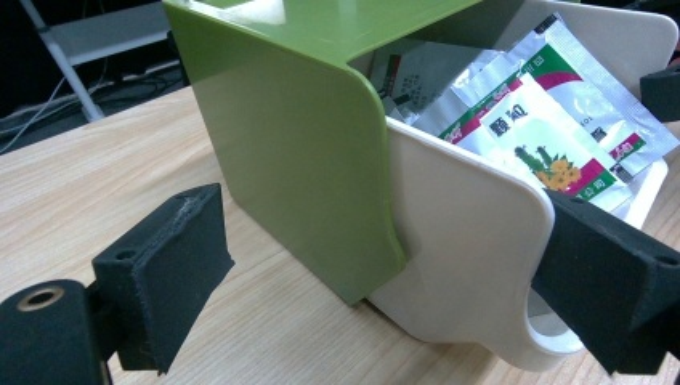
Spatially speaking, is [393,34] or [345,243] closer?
[393,34]

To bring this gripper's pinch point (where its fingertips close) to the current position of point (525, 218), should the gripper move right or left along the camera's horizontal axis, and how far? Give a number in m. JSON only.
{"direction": "right", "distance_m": 0.028}

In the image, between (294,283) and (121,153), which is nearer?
(294,283)

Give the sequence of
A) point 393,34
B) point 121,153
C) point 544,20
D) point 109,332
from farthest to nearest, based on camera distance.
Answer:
point 121,153 → point 544,20 → point 393,34 → point 109,332

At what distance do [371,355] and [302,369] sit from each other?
33 millimetres

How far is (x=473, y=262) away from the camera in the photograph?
3.55 inches

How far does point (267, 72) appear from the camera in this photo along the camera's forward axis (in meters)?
0.122

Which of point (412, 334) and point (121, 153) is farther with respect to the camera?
point (121, 153)

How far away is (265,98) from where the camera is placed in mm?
132

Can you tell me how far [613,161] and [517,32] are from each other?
8.0 cm

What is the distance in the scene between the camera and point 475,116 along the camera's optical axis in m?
0.161

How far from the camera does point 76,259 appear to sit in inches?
8.40

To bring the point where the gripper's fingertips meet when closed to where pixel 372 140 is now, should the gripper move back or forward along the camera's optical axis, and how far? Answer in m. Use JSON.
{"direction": "back", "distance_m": 0.018}

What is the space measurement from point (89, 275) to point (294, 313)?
0.128 m

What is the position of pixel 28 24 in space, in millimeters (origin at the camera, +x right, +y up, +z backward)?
(-1249, 673, -1392)

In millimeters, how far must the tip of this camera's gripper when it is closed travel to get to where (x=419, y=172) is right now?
30

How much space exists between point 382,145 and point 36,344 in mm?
77

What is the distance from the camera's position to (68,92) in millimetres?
1573

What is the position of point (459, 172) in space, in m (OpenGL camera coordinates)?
(0.027, 0.004, -0.077)

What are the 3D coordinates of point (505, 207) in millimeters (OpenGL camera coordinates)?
(36, -3, -73)

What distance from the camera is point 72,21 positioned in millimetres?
1360

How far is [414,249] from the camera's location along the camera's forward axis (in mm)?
112

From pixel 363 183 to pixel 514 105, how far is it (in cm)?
9.3

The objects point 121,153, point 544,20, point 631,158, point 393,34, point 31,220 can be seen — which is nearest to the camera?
point 393,34

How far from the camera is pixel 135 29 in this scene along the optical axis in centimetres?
141.8

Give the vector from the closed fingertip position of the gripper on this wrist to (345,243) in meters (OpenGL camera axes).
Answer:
(-0.008, -0.014, -0.032)

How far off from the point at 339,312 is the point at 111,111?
1760 millimetres
